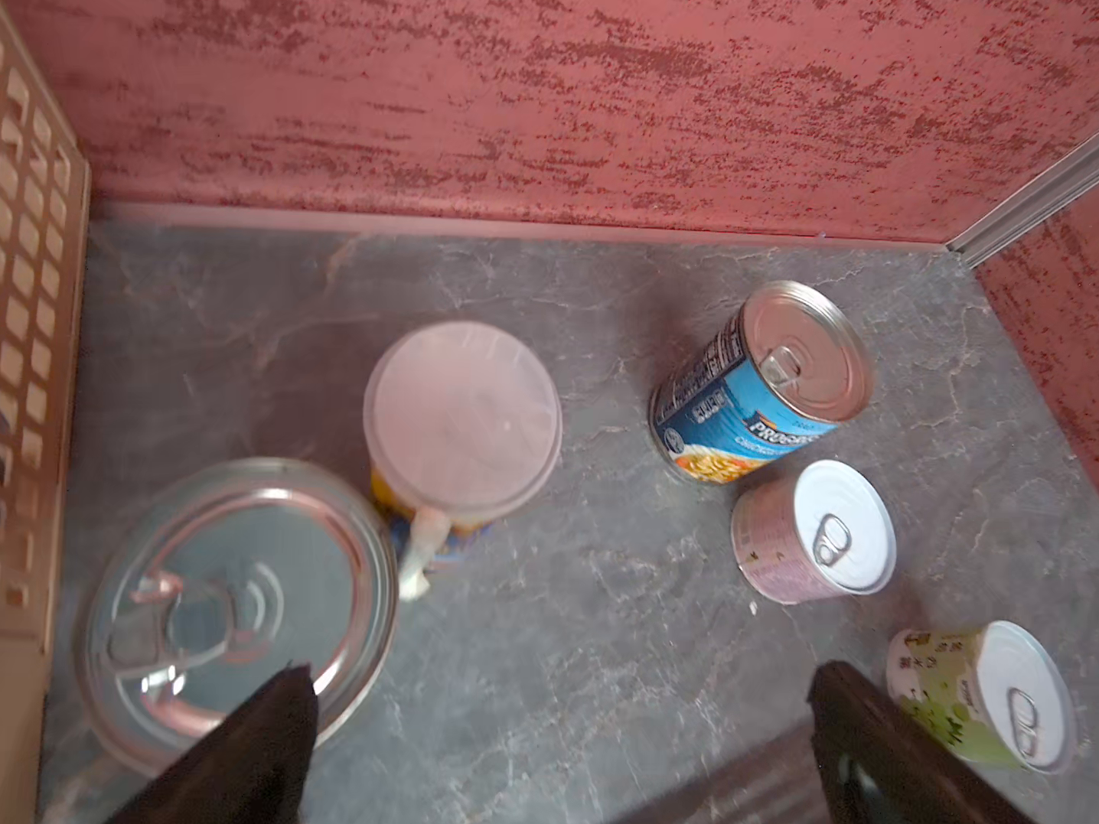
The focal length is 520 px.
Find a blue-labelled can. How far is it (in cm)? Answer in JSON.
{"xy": [753, 387], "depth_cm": 27.6}
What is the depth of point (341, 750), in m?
0.239
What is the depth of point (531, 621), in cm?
28.9
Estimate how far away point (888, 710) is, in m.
0.079
